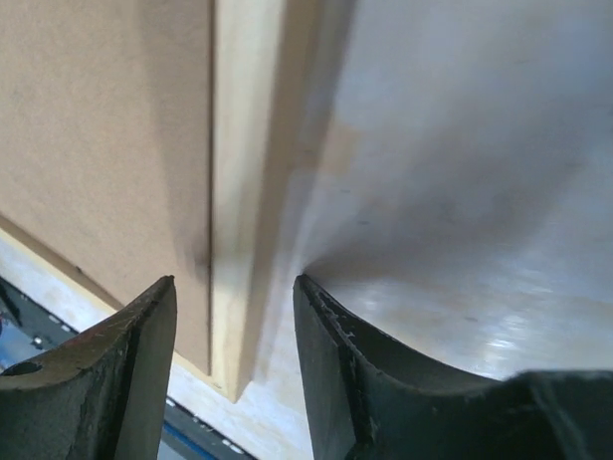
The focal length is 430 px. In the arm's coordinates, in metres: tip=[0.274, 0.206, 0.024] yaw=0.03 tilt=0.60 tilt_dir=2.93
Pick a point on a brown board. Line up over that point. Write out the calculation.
Brown board: pixel (34, 84)
Where the gripper would land: (244, 273)
Gap right in the picture ≈ -0.106 m
Gap up in the picture ≈ 0.041 m
Picture right, in the arm's axes = (cos(yaw), sin(yaw)) = (cos(0.03), sin(0.03)) = (1.000, 0.030)
Picture up, in the arm's axes = (-sin(yaw), cos(yaw)) = (-0.030, 1.000)
Move = gap right × picture right + gap up × picture up = -0.106 × (1.000, 0.030) + 0.041 × (-0.030, 1.000) = (-0.107, 0.038) m
Goal = tip + move = (0.274, 0.206) + (-0.107, 0.038) = (0.167, 0.244) m
Length of the move = √((-0.107)² + 0.038²) = 0.114 m
Lined up before the move (within 0.02 m)? 0.114 ≥ 0.02, so no
